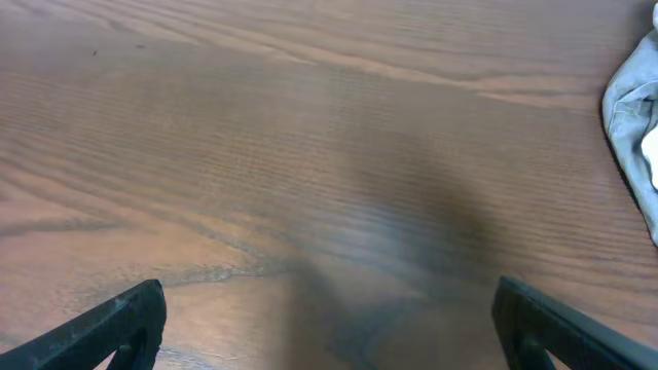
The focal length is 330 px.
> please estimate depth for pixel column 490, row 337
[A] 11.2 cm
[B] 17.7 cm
B
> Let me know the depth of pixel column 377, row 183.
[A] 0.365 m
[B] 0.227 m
B
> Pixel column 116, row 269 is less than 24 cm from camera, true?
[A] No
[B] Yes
B
